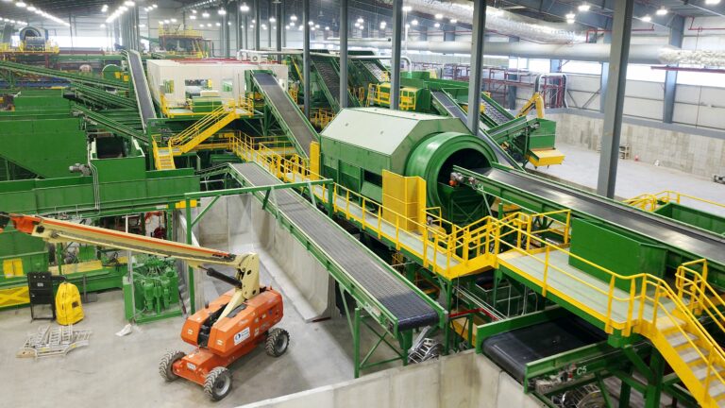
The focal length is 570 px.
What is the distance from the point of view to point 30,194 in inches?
598

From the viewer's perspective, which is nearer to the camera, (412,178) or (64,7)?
(412,178)

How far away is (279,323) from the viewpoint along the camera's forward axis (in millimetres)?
14898

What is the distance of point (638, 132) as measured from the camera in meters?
30.6

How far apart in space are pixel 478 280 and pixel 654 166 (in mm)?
20487

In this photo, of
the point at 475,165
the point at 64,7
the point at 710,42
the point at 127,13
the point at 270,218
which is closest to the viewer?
the point at 475,165

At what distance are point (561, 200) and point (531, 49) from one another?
2516 cm

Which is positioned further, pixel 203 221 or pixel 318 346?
pixel 203 221

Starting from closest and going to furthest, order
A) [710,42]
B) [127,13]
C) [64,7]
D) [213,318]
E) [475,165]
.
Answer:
[213,318]
[475,165]
[710,42]
[64,7]
[127,13]

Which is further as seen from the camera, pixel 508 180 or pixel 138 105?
pixel 138 105

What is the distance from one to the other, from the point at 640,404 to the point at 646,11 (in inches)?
828

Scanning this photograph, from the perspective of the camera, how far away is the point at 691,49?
2780 centimetres

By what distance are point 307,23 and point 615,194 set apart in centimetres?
1628

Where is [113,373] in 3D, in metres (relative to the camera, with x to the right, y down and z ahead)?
(-5.34, 3.64, 12.29)

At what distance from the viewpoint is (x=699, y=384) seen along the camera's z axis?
7648mm

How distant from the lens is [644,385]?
9.19 meters

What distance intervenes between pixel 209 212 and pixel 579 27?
24468 millimetres

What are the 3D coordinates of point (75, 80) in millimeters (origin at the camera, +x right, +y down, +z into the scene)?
(-18087, -7751, 36000)

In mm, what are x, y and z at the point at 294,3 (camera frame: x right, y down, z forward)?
(-6456, -18922, 53969)

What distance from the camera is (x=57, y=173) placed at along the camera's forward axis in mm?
19906

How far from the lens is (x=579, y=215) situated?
438 inches

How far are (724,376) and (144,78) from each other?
34.5 metres

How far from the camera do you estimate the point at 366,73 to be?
29500mm
